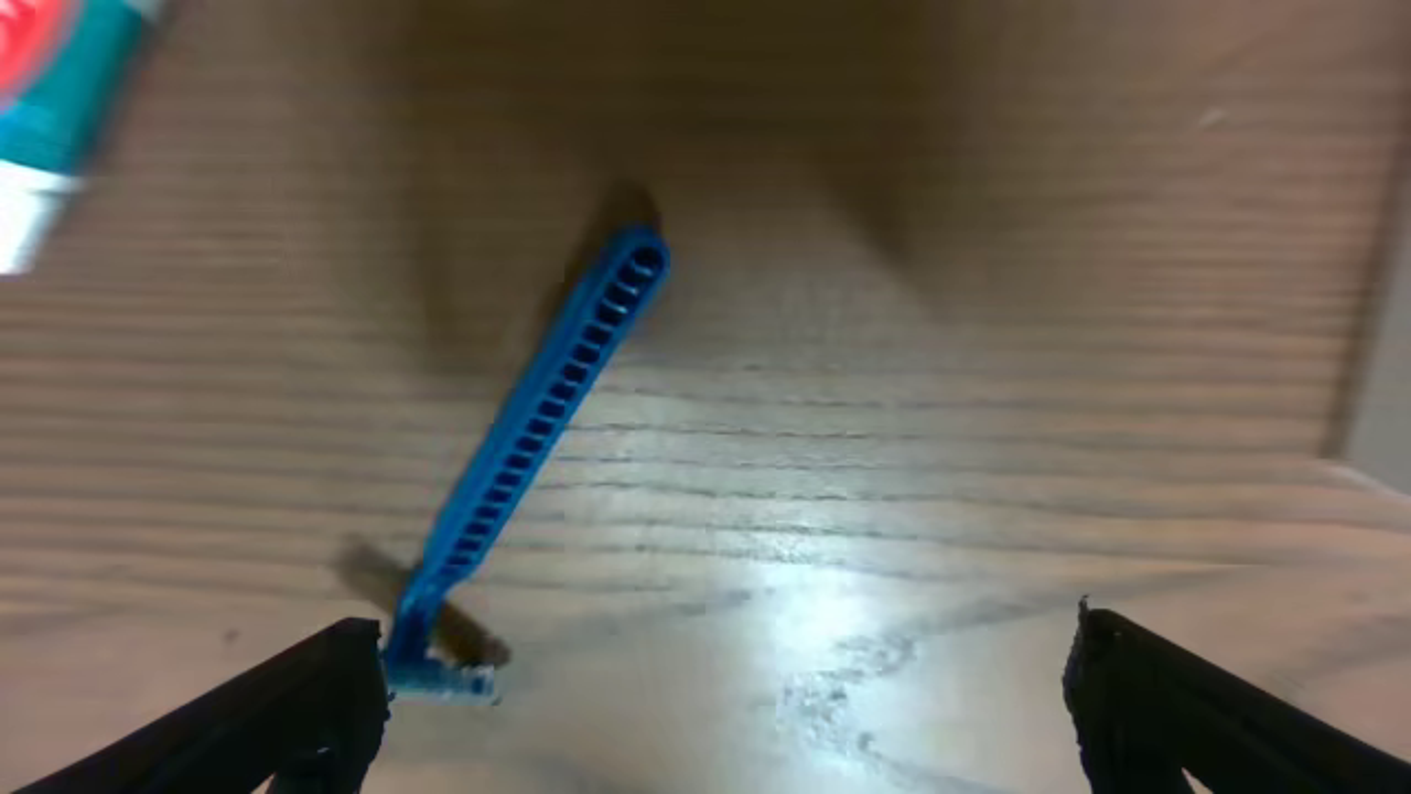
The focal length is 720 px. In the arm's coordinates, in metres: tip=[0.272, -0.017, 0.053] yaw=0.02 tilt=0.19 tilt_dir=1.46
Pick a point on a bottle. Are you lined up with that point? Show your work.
Bottle: pixel (71, 40)
Spot straight below the gripper: (699, 473)
Offset right in the image ≈ -0.105 m
Offset up in the image ≈ 0.083 m
Image right, in the arm's axes = (cos(yaw), sin(yaw)) = (cos(0.02), sin(0.02)) = (1.000, 0.020)
Image up, in the arm's axes = (-sin(yaw), cos(yaw)) = (-0.020, 1.000)
Move = offset right × image right + offset up × image up = -0.105 × (1.000, 0.020) + 0.083 × (-0.020, 1.000) = (-0.107, 0.081) m
Goal = tip + move = (0.272, -0.017) + (-0.107, 0.081) = (0.165, 0.064) m
Distance to move = √((-0.107)² + 0.081²) = 0.134 m
Lined up (within 0.02 m)? 0.134 ≥ 0.02, so no
